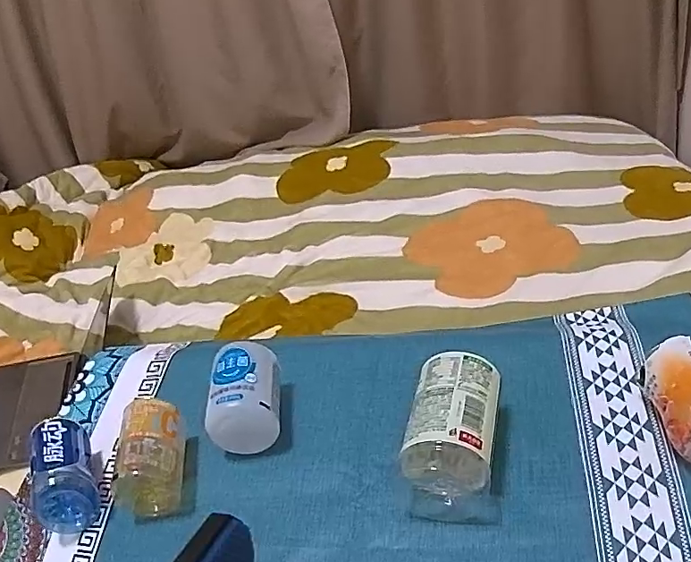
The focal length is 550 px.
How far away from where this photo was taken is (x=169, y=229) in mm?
1235

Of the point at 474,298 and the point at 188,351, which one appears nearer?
the point at 188,351

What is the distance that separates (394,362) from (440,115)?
1178 mm

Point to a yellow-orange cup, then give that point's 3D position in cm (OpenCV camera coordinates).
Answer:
(148, 454), at (-15.6, 12.3, 38.9)

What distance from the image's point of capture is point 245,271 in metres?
1.03

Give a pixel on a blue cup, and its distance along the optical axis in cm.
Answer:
[64,471], 39.1 cm

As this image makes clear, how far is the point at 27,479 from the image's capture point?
0.46 meters

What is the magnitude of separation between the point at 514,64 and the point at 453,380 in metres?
1.28

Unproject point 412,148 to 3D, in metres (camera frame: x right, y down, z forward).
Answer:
(0.141, -0.302, 1.219)

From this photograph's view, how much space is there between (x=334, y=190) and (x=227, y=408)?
2.652ft

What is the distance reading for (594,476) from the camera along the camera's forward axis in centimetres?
34.1

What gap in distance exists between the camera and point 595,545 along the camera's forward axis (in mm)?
299

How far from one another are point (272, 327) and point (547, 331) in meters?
0.50

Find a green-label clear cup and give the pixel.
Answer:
(450, 430)

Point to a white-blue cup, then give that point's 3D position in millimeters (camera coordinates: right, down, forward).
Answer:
[243,396], at (-80, 85, 409)

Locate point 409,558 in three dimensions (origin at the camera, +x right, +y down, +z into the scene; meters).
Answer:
(0.037, 0.182, 0.329)

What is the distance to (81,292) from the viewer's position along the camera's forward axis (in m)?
1.11

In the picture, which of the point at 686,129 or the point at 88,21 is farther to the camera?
the point at 88,21

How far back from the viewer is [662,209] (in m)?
0.88

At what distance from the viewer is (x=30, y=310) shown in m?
1.09

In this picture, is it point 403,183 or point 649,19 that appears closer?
point 403,183
